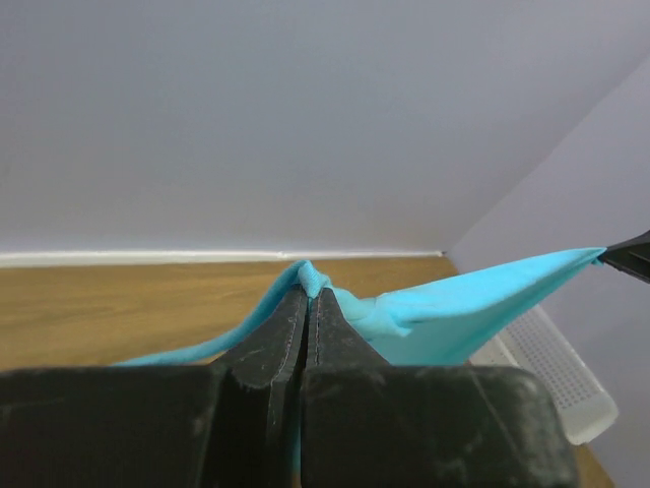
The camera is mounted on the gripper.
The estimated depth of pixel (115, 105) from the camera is 41.2 centimeters.
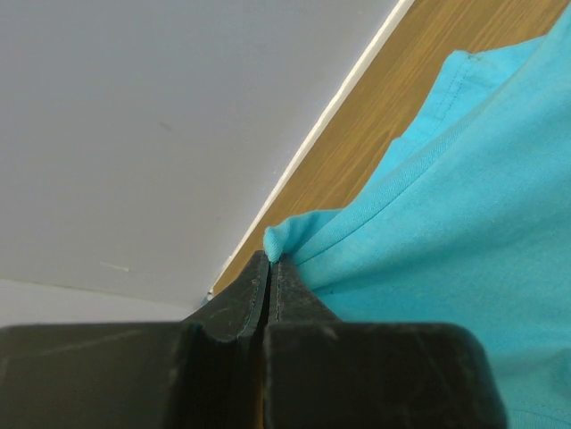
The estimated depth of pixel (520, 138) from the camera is 16.1 centimeters.
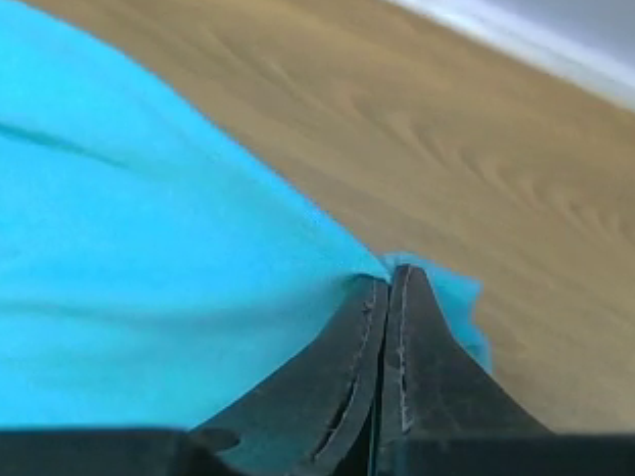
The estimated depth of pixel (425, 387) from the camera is 9.1 centimeters.
